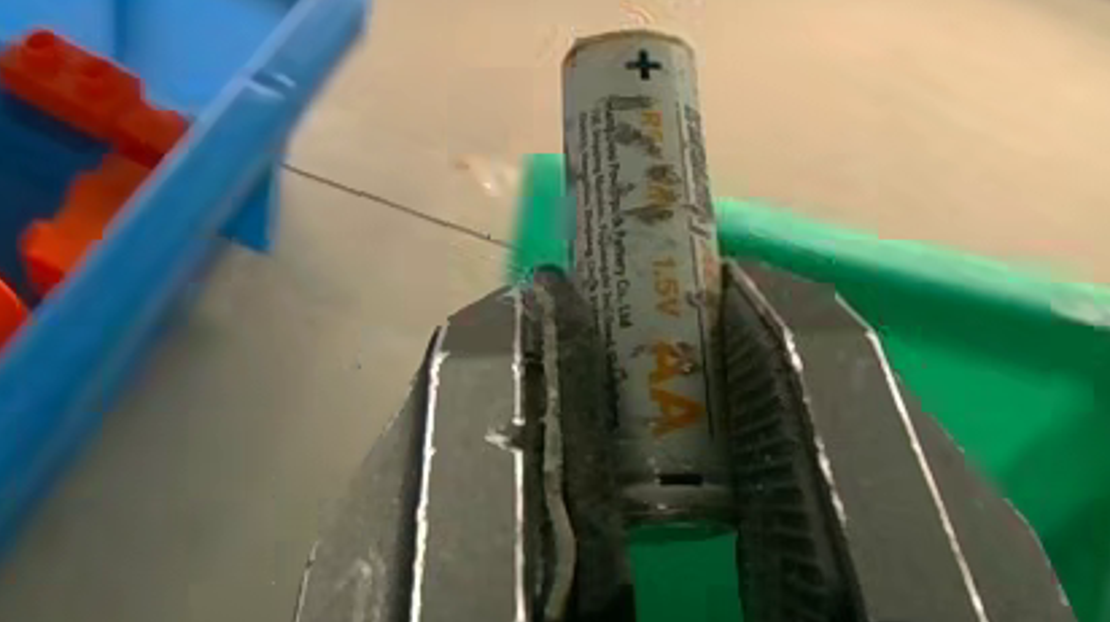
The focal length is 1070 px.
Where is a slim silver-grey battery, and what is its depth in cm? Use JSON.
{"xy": [645, 235], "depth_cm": 9.8}
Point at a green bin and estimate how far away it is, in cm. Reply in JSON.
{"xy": [1068, 386], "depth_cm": 17.7}
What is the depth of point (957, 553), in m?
0.061
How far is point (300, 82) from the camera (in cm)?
19.4
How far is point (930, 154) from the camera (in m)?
0.314
